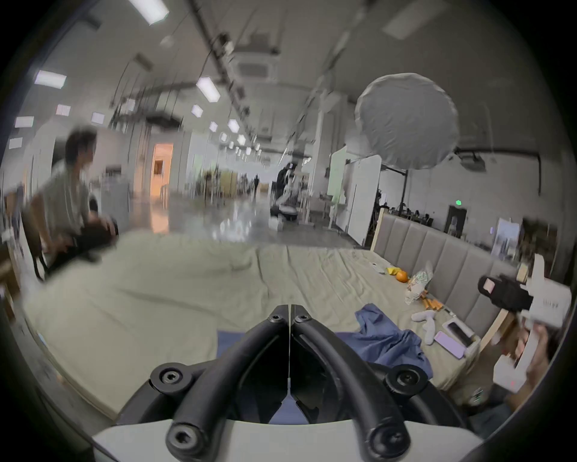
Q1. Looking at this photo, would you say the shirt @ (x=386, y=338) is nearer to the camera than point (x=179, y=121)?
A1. Yes.

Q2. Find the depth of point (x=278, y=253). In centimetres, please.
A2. ~107.6 centimetres.

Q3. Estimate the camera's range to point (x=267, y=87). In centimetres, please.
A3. ~542.1 centimetres.

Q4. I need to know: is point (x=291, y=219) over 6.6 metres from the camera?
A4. No.

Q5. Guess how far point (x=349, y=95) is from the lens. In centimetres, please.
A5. ~523.0 centimetres.

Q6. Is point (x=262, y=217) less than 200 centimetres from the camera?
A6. No.

